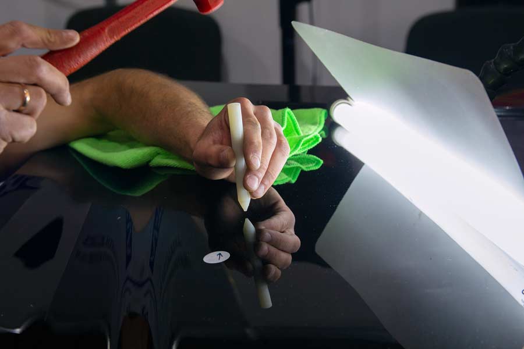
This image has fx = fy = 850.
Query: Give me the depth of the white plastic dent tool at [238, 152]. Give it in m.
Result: It's about 0.976 m away.
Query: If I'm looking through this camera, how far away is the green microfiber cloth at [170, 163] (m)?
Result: The green microfiber cloth at [170, 163] sits about 1.120 m away.
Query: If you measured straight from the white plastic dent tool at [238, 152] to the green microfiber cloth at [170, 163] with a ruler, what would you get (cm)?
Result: Approximately 17.2 cm.
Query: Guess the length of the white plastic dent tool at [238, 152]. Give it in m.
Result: I make the white plastic dent tool at [238, 152] about 0.122 m.
